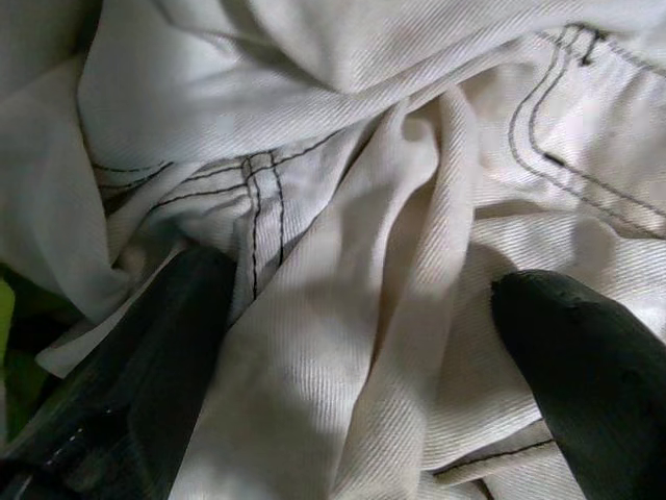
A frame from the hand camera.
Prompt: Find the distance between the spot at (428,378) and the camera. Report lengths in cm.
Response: ~8.7 cm

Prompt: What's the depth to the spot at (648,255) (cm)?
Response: ~10.2 cm

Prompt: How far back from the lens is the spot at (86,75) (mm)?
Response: ~86 mm

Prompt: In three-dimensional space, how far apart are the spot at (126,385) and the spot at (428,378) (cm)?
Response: ~5.7 cm

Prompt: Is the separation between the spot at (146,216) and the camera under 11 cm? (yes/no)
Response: Yes

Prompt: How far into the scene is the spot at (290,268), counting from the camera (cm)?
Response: ~9.3 cm

